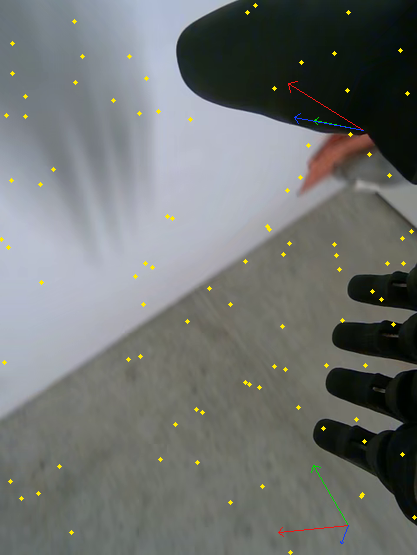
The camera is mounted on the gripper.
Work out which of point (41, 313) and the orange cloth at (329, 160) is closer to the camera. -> Point (41, 313).
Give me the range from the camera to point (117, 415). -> 0.619 m.
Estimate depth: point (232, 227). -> 0.581 m.
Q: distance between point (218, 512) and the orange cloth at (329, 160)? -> 0.625 m.
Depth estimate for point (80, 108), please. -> 0.218 m.
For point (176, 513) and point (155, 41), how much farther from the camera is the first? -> 0.348 m.
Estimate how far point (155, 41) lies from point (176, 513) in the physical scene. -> 0.650 m.
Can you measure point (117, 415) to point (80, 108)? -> 0.547 m.
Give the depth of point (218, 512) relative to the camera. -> 0.573 m.
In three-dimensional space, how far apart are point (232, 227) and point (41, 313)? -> 0.325 m.
